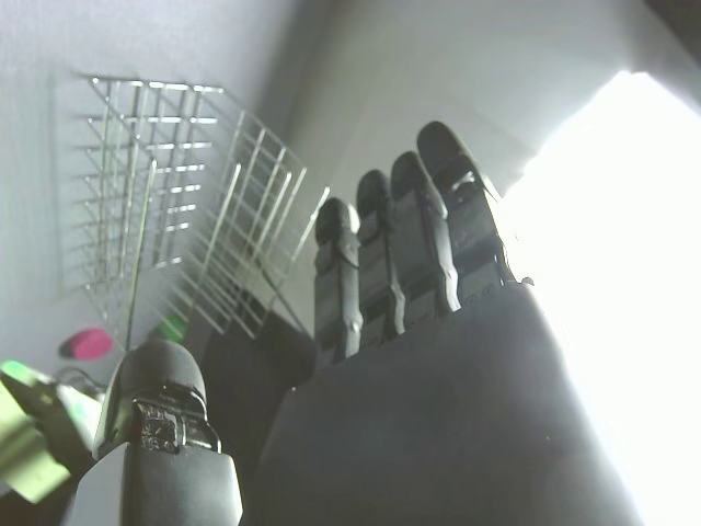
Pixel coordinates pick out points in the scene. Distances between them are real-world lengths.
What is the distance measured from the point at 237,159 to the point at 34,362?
1.049 ft

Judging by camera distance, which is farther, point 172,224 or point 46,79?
point 172,224

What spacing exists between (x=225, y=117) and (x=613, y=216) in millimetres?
387

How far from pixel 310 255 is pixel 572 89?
36.9 cm

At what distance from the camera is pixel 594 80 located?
0.312 metres

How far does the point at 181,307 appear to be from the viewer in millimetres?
518

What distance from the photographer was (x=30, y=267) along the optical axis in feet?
0.990

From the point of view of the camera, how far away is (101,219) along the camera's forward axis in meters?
0.320

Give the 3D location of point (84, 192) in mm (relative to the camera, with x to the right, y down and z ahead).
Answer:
(-237, -67, 291)

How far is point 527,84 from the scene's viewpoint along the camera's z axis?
33.2 centimetres

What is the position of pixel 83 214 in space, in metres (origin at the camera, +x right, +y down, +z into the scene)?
(-0.248, -0.051, 0.304)

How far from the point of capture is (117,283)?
0.384 meters

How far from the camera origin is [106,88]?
24.7 centimetres

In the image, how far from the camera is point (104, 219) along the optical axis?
321mm

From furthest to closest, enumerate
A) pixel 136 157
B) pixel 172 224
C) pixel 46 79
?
pixel 172 224 > pixel 136 157 > pixel 46 79

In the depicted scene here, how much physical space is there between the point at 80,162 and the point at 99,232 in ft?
0.258

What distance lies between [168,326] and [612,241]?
57.1 cm

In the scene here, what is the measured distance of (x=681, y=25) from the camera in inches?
11.08

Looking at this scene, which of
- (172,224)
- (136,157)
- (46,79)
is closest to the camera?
(46,79)

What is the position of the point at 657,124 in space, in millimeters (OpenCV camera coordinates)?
(251, -130, 306)

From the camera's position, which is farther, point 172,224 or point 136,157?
point 172,224

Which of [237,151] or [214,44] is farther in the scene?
[237,151]

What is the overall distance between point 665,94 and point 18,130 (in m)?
0.491
